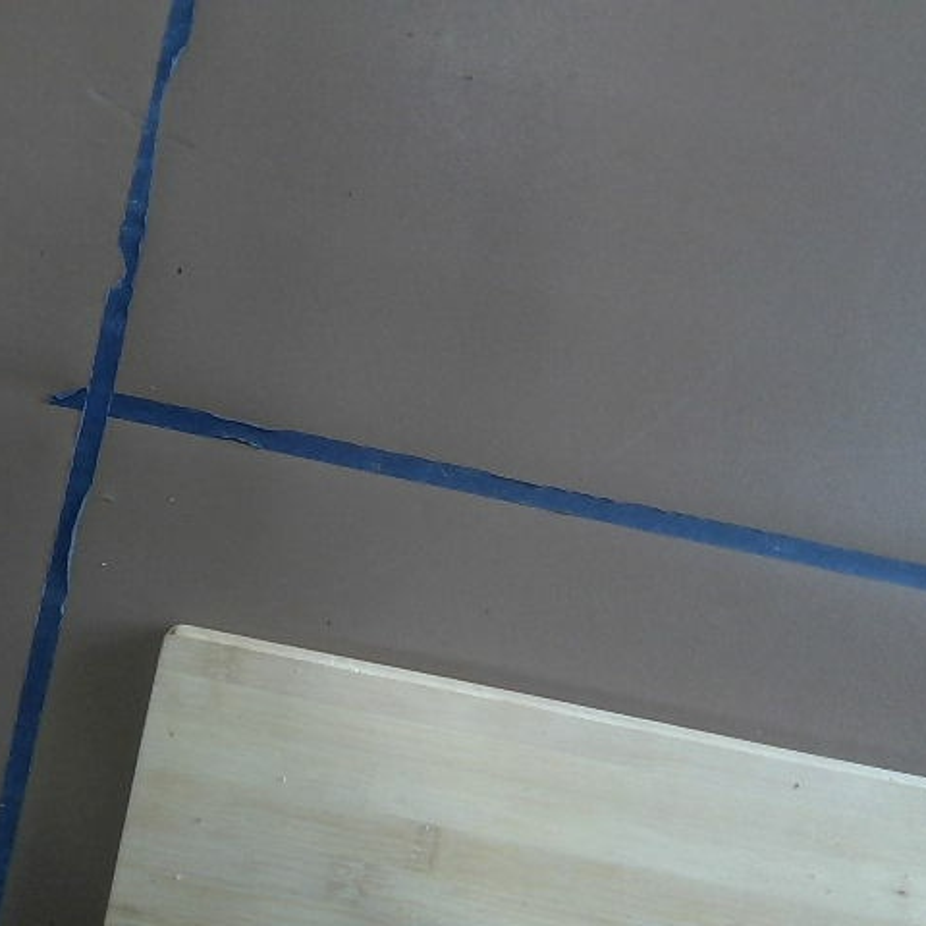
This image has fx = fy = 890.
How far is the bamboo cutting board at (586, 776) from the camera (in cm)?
35.4
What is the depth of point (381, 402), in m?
0.359
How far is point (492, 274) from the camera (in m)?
0.359
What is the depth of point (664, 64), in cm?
35.8
